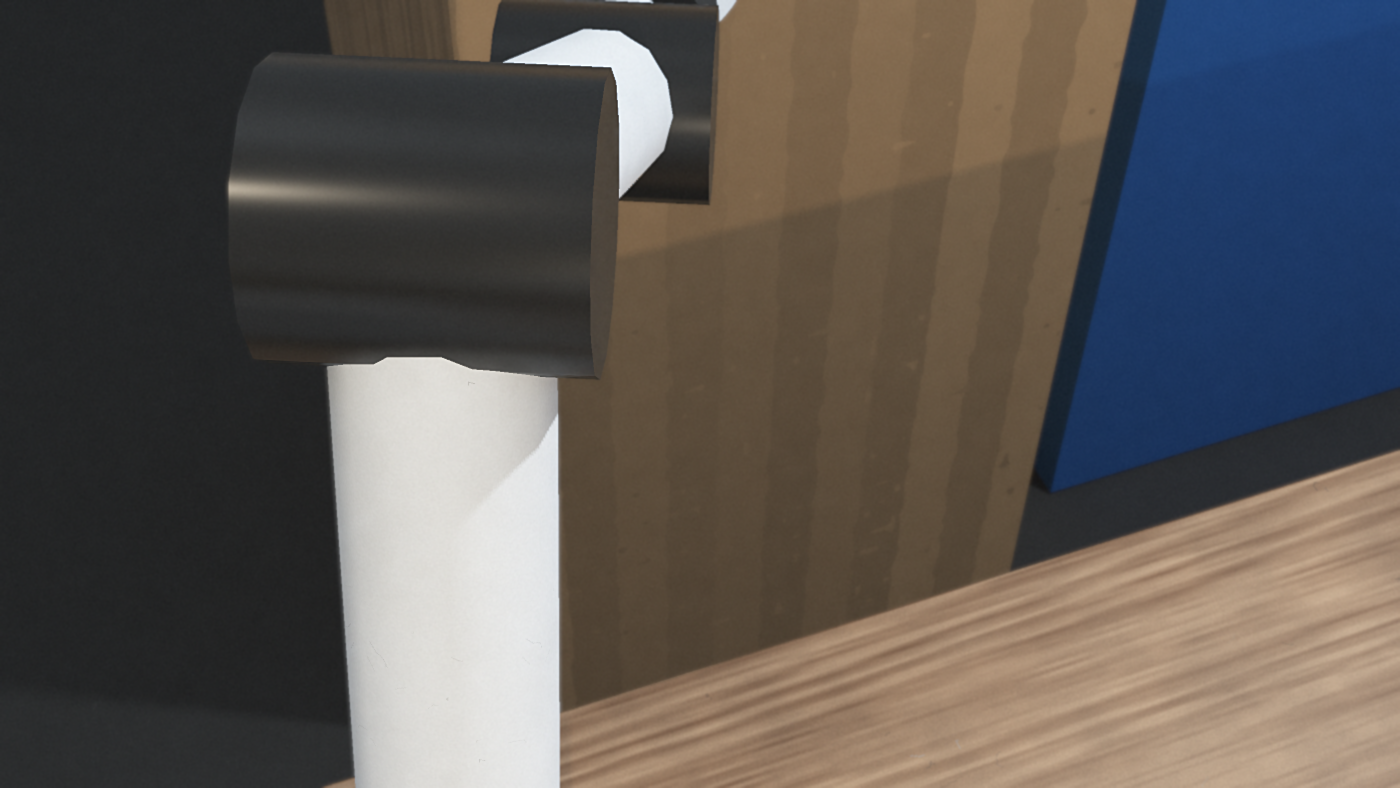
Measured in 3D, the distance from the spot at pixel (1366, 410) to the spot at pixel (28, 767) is 1.45 m.
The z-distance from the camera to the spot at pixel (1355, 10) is 1.62 m.
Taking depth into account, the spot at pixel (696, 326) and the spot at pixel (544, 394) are 1.00 m apart.
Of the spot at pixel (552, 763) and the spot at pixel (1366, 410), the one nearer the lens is the spot at pixel (552, 763).
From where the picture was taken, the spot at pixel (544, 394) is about 0.44 m away.
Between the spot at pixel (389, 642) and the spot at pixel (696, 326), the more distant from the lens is the spot at pixel (696, 326).
